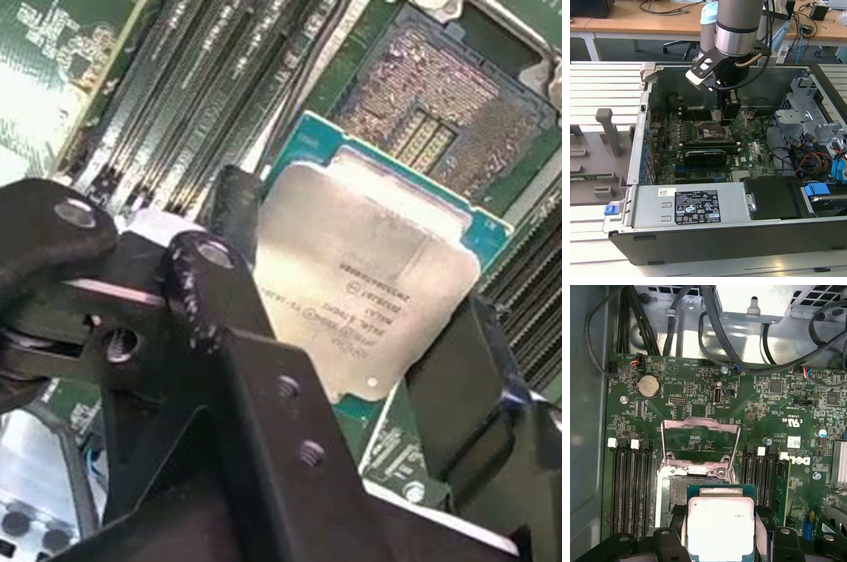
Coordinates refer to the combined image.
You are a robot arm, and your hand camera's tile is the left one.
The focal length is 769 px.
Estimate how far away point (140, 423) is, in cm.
10.7
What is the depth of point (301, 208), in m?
0.135
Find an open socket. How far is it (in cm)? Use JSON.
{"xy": [441, 97], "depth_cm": 20.5}
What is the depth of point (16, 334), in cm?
9.9
